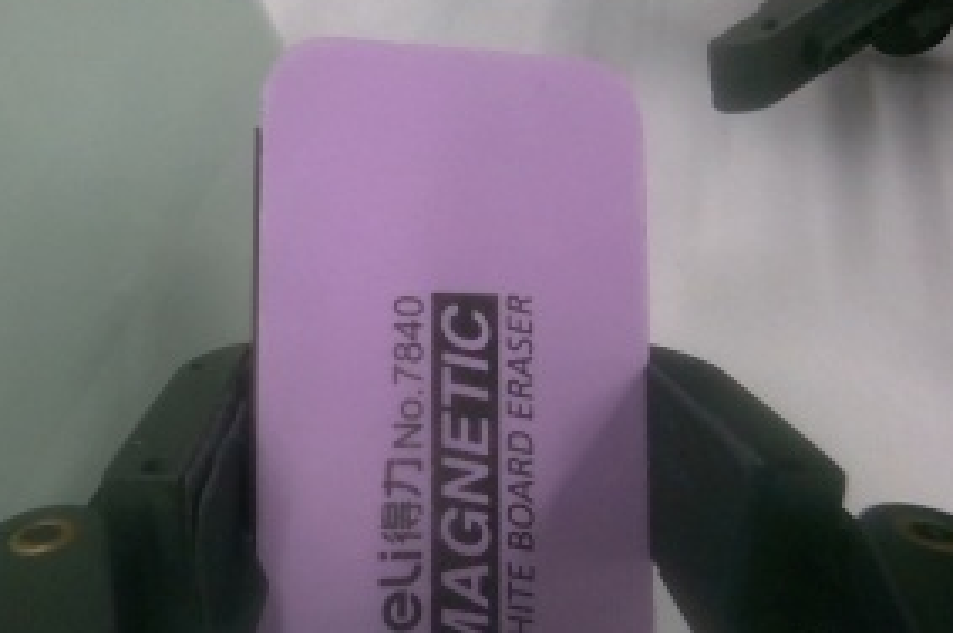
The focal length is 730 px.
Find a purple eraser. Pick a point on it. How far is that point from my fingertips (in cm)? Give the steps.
Where the fingertips would meet: at (432, 402), depth ≈ 11.4 cm
Purple eraser: at (456, 631), depth ≈ 7.8 cm
Forward = object depth - fingertip depth = 7.8 - 11.4 = -3.6 cm
Right of the fingertips ≈ 0.0 cm
Down from the fingertips ≈ 2.2 cm
Distance = √(forward² + right² + down²) = √((-3.6)² + 0.0² + 2.2²) = 4.2 cm
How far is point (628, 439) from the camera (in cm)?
8.3
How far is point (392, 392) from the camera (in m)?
0.079
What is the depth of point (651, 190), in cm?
22.5
